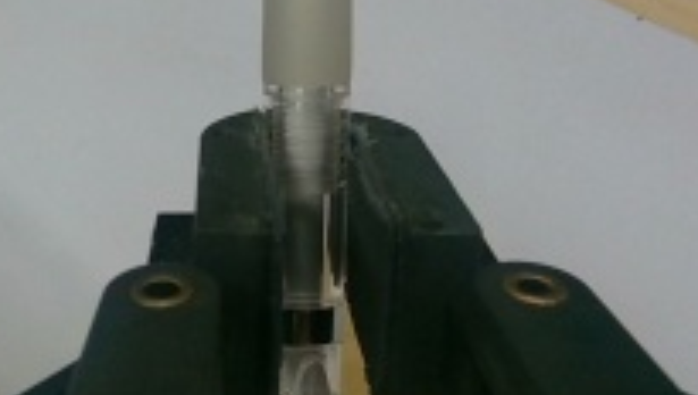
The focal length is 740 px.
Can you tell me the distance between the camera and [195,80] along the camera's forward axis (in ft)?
1.143

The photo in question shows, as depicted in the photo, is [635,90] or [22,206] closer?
[22,206]

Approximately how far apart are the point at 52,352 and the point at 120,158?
91mm

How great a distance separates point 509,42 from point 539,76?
24 millimetres

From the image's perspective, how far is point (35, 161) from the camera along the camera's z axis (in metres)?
0.321

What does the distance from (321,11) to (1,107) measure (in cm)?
30.5

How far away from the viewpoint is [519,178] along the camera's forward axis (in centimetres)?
32.3

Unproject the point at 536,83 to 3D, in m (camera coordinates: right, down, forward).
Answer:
(0.084, -0.053, 0.350)

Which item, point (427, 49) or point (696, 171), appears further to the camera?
point (427, 49)

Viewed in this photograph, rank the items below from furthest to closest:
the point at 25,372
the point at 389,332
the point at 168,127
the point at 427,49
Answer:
1. the point at 427,49
2. the point at 168,127
3. the point at 25,372
4. the point at 389,332

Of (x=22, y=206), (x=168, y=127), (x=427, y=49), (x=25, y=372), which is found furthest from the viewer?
(x=427, y=49)

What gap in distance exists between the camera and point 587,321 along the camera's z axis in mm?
70

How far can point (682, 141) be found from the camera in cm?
33.4

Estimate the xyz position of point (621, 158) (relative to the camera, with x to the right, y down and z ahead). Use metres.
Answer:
(0.112, -0.017, 0.330)

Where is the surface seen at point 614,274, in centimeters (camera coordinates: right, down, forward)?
(9.9, 2.8, 30.2)

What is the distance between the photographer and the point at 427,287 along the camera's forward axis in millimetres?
81

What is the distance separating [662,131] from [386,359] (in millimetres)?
289

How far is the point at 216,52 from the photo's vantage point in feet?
1.175

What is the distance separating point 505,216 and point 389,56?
0.097 meters

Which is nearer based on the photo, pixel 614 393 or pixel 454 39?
pixel 614 393

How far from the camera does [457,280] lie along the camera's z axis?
80 millimetres

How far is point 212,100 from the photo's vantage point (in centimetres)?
34.2
